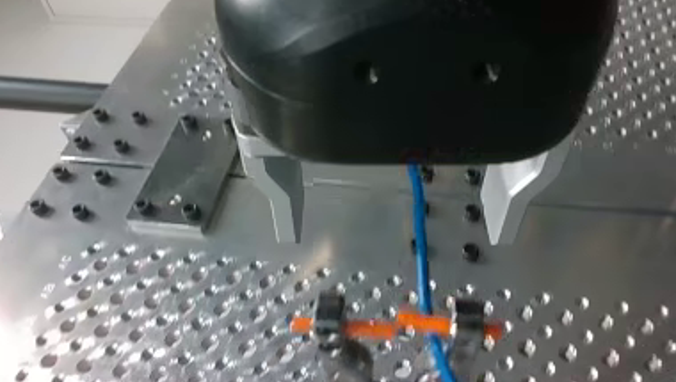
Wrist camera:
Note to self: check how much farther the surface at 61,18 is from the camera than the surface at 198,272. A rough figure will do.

60 inches.

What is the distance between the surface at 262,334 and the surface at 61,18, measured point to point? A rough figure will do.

74 inches.

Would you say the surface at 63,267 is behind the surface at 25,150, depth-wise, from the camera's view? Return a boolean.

False

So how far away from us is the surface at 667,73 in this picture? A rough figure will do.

16 inches.

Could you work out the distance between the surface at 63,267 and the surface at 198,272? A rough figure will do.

3 inches.

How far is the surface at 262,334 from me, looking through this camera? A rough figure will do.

11 inches.

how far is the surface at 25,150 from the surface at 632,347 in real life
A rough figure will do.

61 inches.

